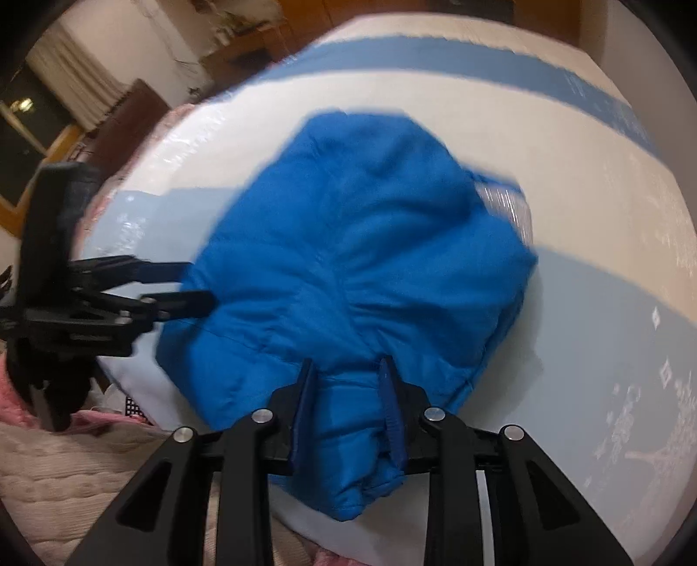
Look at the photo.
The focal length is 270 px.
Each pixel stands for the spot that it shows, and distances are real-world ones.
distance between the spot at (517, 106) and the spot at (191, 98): 287.3 centimetres
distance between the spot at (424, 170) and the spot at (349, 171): 4.5 centimetres
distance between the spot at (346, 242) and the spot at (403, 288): 3.7 centimetres
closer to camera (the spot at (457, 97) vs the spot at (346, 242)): the spot at (346, 242)
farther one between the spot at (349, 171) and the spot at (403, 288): the spot at (349, 171)
